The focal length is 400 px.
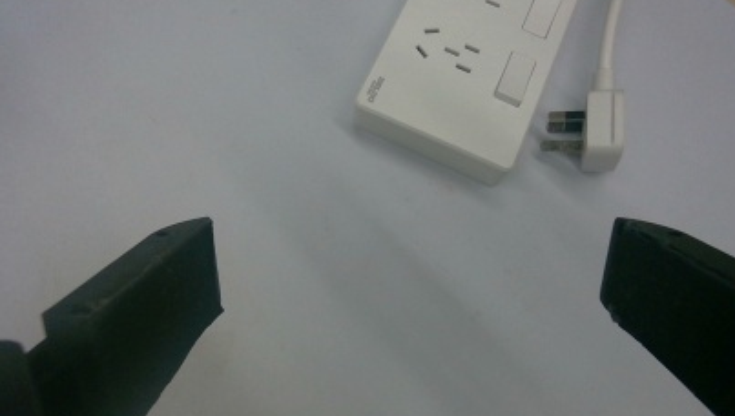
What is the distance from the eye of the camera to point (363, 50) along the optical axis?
230 millimetres

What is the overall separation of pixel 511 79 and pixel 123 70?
0.215 metres

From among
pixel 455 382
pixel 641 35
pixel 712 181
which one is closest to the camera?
pixel 455 382

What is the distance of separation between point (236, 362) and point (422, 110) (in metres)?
0.153

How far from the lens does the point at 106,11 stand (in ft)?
0.770

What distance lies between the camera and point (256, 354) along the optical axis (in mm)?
193

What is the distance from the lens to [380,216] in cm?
20.9

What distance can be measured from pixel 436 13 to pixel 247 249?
0.520 feet

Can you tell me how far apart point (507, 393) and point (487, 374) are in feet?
0.041

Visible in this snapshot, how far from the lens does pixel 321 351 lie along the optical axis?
194 millimetres

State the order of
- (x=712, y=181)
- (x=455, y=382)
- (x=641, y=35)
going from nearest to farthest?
(x=455, y=382) < (x=712, y=181) < (x=641, y=35)

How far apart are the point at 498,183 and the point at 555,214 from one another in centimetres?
3.5

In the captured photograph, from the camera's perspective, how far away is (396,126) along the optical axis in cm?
19.9

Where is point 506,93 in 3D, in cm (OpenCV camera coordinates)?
(6.9, -5.7, 19.5)

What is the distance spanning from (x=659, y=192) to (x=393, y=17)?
0.179 m

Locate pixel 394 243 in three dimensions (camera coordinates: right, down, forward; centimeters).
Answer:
(1.4, 1.8, 20.5)

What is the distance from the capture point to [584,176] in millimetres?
213

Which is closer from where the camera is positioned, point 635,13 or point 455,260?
point 455,260

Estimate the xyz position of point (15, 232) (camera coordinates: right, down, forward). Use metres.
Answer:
(-0.181, 0.013, 0.204)

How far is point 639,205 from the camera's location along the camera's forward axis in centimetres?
21.0

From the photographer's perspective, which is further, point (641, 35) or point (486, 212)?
point (641, 35)

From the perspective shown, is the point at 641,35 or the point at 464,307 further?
the point at 641,35

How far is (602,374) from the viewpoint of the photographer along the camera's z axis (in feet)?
0.629
